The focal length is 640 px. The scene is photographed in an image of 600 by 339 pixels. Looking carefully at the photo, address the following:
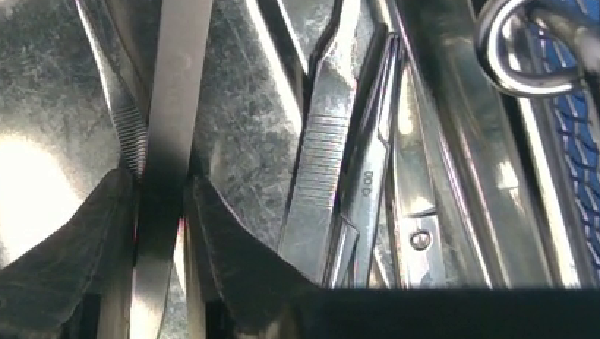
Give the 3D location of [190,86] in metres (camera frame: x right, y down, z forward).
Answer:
(-0.023, -0.018, 0.133)

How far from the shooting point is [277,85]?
5.91 inches

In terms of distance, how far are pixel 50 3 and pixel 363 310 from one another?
125 mm

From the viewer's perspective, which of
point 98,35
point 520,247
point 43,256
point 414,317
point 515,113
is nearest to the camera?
point 414,317

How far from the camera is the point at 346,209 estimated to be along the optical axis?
0.525ft

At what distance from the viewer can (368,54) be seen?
148 mm

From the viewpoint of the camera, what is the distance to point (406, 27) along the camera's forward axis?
146 mm

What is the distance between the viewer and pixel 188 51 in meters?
0.132

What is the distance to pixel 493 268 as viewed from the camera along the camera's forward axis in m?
0.171

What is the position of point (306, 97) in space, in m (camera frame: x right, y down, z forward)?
(0.001, -0.017, 0.152)

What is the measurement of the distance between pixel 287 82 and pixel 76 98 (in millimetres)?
51

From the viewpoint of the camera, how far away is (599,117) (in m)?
0.094

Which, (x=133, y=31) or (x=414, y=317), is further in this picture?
(x=133, y=31)

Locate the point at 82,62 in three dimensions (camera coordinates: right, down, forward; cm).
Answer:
(-5.1, -2.5, 14.2)

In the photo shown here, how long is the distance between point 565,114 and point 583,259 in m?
0.029

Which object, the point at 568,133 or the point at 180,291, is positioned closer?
the point at 568,133

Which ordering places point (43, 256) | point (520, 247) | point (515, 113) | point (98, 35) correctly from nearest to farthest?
point (43, 256) → point (515, 113) → point (98, 35) → point (520, 247)

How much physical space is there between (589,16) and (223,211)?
0.210ft

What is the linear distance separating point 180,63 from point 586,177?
0.076 meters

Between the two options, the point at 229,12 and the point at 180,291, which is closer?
the point at 229,12

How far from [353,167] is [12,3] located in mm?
89

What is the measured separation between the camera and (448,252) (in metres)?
0.169

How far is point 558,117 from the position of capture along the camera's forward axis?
106 mm
